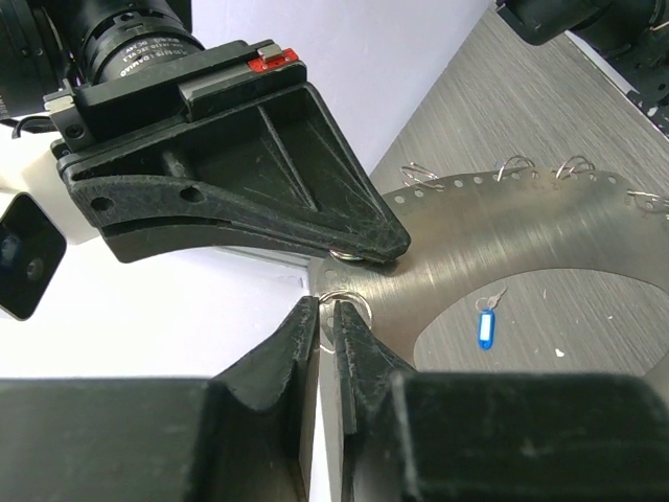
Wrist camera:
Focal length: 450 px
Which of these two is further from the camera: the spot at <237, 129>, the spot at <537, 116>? spot at <537, 116>
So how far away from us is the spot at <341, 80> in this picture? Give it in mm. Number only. 791
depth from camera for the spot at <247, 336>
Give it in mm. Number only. 940
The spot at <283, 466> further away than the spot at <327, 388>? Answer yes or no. no
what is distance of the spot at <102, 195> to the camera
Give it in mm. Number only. 157
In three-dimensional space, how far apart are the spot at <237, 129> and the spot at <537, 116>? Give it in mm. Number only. 486
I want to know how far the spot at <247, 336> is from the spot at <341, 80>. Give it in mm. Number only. 536
